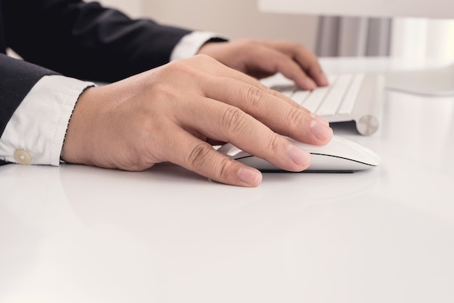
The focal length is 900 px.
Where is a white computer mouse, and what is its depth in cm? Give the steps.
Pixel: (320, 156)
Endpoints: (217, 150), (378, 157)
Size in pixels = sqrt((378 - 217)^2 + (157 - 150)^2) = 161 px
Physical size ≈ 11.1 cm
Depth = focal length * physical size / size in pixels = 900 * 11.1 / 161 = 62.0 cm
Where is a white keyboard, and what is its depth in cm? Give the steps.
Pixel: (341, 99)
Endpoints: (264, 83), (380, 105)
Size in pixels = sqrt((380 - 264)^2 + (105 - 83)^2) = 118 px
Physical size ≈ 10.4 cm
Depth = focal length * physical size / size in pixels = 900 * 10.4 / 118 = 79.3 cm
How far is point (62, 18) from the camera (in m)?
1.03
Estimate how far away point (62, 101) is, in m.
0.66
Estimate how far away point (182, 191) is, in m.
0.60
